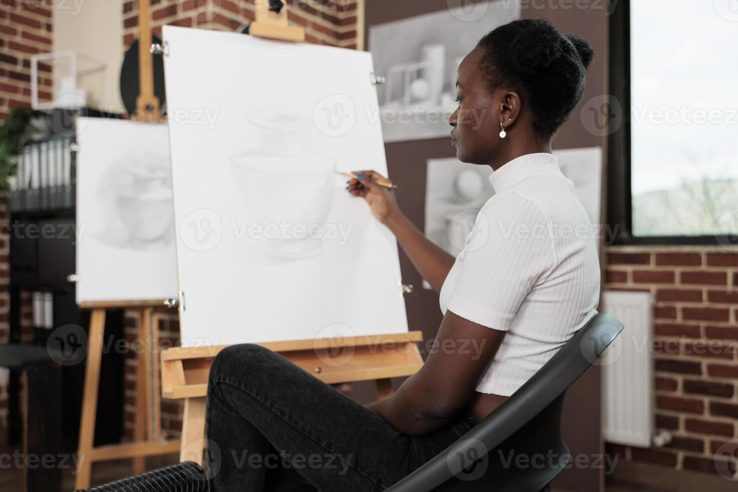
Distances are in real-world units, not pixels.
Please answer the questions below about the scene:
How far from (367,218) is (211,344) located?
1.65 ft

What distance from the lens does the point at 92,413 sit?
2037 millimetres

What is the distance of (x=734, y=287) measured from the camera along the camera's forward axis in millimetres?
2252

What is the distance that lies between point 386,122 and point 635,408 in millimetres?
1435

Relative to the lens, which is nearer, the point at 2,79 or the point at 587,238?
the point at 587,238

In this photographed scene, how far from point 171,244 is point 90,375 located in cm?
50

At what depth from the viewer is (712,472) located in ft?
7.50

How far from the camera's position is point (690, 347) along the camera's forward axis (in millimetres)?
2346

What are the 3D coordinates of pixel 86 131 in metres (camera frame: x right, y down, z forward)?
(-0.96, -0.39, 2.10)

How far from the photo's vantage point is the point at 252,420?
111 centimetres

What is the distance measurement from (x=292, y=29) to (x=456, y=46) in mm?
799

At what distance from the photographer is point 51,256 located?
107 inches

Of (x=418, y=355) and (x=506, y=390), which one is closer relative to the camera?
(x=506, y=390)

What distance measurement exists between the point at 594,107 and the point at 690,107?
0.59m

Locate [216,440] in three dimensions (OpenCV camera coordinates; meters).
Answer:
(-0.28, 0.36, 1.15)

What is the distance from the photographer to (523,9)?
2098 mm

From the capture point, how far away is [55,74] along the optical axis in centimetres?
329

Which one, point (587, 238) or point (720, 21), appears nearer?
point (587, 238)

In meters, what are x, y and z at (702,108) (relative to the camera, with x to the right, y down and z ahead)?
(1.28, -0.53, 2.39)

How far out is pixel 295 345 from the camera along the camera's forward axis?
1414mm

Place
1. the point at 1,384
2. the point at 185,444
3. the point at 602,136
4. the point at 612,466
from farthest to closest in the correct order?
the point at 1,384
the point at 612,466
the point at 602,136
the point at 185,444

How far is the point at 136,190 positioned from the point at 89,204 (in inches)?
6.3

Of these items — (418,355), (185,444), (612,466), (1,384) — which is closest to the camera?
(185,444)
